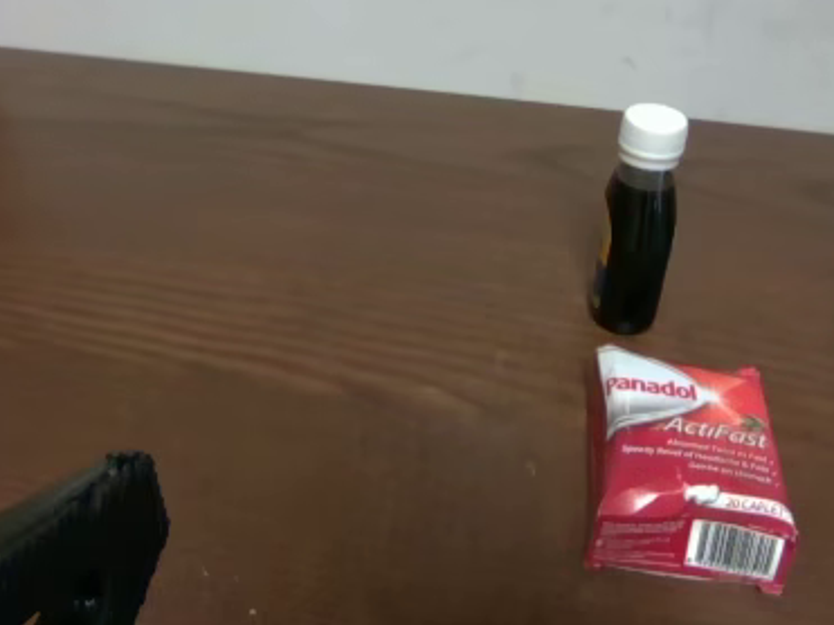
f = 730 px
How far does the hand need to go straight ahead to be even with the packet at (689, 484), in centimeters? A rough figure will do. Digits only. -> 12
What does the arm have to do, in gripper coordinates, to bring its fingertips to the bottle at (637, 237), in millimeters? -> right 68, then down 81, then forward 232
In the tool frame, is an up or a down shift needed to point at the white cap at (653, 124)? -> down
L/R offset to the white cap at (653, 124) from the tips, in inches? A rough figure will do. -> right 3
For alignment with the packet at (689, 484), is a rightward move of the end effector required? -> Yes.
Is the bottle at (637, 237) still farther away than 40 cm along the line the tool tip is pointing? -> No.
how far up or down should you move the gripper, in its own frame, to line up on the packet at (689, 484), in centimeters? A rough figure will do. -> down 12
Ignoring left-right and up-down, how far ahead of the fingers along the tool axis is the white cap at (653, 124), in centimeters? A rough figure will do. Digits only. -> 24
